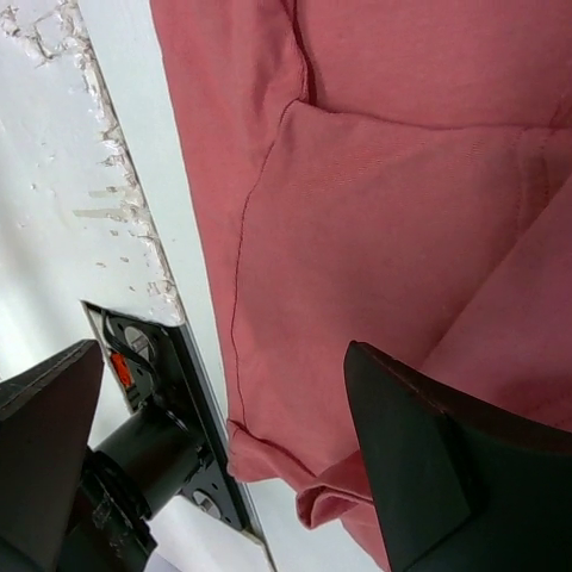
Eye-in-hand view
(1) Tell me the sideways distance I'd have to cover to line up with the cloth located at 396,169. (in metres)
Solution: About 0.054 metres right, I think.
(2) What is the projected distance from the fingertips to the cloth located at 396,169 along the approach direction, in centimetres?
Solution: Still 4.0 centimetres.
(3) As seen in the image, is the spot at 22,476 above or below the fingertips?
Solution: The spot at 22,476 appears below the fingertips in the image.
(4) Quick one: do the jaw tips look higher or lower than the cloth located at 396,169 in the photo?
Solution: The jaw tips are lower in the photo.
